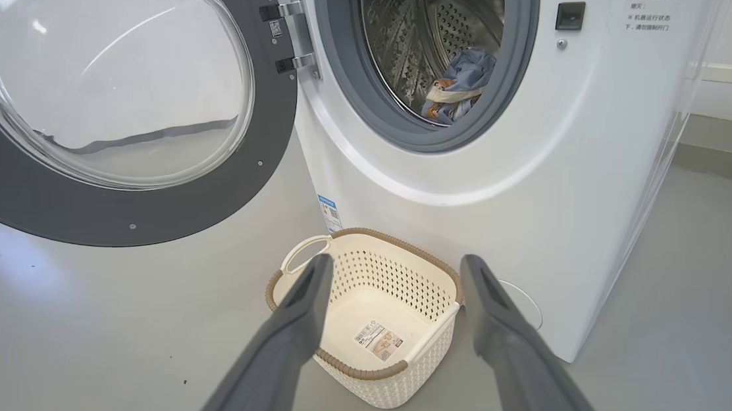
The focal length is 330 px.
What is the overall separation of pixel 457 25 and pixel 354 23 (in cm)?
23.4

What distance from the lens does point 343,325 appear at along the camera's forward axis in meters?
0.57

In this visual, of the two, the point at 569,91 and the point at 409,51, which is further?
the point at 409,51

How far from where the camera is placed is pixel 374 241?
0.58 m

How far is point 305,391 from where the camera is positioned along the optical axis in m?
0.48

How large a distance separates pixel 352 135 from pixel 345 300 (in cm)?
30.3

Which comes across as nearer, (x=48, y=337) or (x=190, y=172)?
(x=190, y=172)

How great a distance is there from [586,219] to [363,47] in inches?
15.62

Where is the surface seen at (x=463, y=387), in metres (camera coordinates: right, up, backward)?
(0.135, -0.252, -0.439)

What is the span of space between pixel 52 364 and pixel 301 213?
57.7 cm

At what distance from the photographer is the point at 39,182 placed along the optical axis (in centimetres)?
39.2

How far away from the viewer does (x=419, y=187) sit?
496 mm

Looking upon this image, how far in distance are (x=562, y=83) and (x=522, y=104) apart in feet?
0.14

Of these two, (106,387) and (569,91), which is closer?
(569,91)

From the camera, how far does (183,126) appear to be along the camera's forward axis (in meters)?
0.45

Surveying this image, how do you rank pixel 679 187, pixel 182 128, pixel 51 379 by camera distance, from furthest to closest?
pixel 679 187 > pixel 51 379 > pixel 182 128

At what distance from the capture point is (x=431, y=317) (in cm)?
53.6

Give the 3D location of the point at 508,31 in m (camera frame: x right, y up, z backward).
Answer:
(0.132, 0.161, -0.293)

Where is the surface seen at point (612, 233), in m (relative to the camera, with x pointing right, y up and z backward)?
(0.236, -0.027, -0.296)

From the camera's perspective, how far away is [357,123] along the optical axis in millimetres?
528

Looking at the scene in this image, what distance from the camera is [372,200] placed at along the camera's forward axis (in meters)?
0.58

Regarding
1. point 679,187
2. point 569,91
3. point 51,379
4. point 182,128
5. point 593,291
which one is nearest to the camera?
point 569,91

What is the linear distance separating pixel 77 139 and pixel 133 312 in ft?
1.46
